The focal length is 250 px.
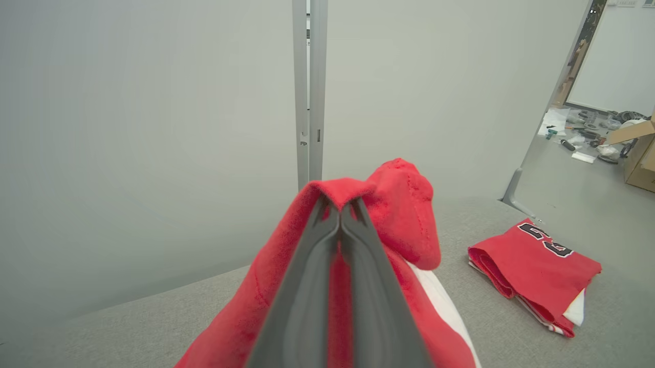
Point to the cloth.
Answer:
[404,220]

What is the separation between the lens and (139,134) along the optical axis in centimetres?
39.8

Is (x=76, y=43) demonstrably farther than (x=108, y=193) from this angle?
No

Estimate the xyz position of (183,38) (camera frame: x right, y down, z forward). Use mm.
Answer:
(-216, -207, 367)

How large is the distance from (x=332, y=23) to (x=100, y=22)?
13.72 inches

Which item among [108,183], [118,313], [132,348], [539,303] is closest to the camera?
[132,348]

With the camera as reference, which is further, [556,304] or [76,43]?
[556,304]

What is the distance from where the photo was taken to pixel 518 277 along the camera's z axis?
41.0 centimetres

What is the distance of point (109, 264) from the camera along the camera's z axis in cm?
46.5

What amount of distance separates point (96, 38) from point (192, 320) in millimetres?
414

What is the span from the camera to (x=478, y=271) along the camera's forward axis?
46.0cm

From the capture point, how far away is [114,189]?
416 millimetres

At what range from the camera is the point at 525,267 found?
0.429m

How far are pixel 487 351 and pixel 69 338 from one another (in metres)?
0.566

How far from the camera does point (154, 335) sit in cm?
32.0

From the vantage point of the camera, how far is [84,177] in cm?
38.8

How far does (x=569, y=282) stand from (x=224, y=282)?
588 millimetres

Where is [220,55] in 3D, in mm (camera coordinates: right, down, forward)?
(-172, -195, 398)
